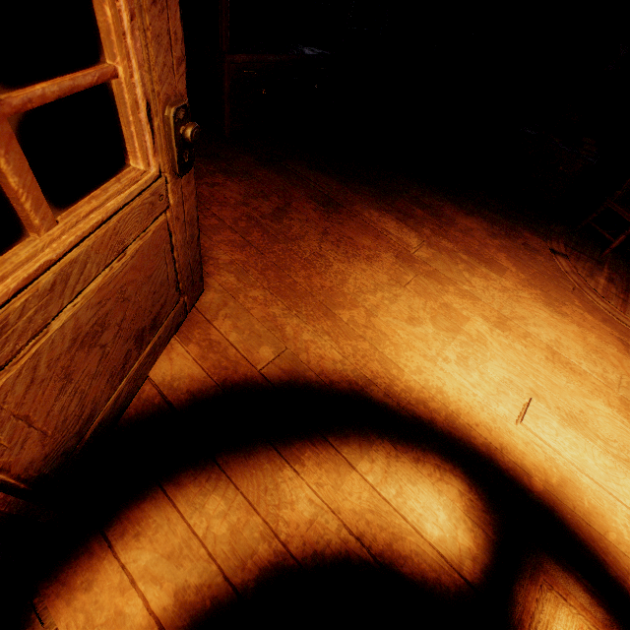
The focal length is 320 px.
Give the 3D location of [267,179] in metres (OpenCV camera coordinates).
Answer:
(-0.51, -1.44, 3.36)

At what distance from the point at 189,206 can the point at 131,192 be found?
49 cm

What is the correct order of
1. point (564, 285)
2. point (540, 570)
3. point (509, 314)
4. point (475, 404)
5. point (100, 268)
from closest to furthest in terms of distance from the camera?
point (100, 268) < point (540, 570) < point (475, 404) < point (509, 314) < point (564, 285)

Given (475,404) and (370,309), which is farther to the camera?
(370,309)

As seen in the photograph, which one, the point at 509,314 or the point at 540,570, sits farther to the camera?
the point at 509,314

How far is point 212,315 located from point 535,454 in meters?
2.24

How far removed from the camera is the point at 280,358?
79.2 inches

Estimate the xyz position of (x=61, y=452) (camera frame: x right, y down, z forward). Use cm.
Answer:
(-98, 53, 122)

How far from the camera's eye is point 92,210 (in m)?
1.02

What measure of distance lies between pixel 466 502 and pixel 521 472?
1.50ft

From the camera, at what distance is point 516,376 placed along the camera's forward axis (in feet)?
7.68

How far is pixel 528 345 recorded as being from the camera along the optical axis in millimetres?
2586

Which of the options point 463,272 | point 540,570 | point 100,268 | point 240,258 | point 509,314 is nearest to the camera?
point 100,268

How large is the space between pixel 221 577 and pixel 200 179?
122 inches

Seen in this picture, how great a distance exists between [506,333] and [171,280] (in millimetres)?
2561

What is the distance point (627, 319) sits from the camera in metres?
3.09

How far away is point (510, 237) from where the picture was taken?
369 centimetres

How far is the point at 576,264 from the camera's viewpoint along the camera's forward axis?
357 centimetres

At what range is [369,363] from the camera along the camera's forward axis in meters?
2.13

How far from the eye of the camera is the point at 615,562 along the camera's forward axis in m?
1.66

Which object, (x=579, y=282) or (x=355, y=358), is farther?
(x=579, y=282)

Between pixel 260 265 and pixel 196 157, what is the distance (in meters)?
1.72

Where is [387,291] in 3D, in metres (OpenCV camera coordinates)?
(0.60, -0.19, 2.63)
